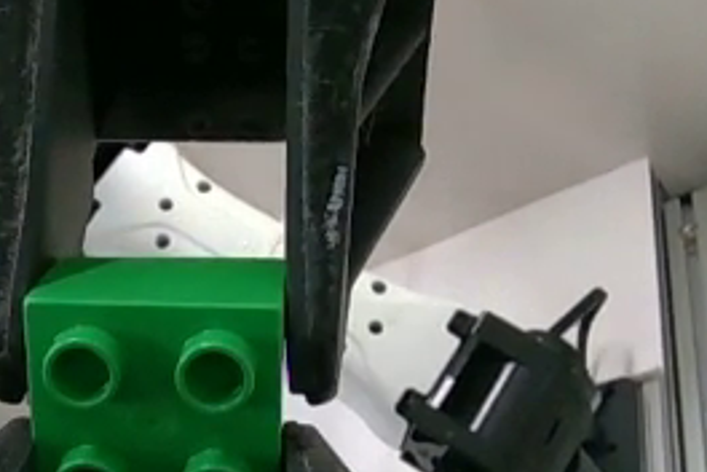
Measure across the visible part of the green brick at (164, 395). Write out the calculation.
Actual size ≈ 3.2 cm
Edges: (30, 395), (282, 395)
Size in the image = 282 − 30 = 252 px
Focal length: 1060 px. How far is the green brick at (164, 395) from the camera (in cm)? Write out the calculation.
Depth = focal length × actual size ÷ size in the image = 1060 × 3.2 ÷ 252 = 13.5 cm
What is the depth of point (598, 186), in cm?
73.7
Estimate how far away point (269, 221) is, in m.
0.516
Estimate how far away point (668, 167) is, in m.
0.716
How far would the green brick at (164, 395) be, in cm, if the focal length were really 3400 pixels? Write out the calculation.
Depth = focal length × actual size ÷ size in the image = 3400 × 3.2 ÷ 252 = 43.2 cm
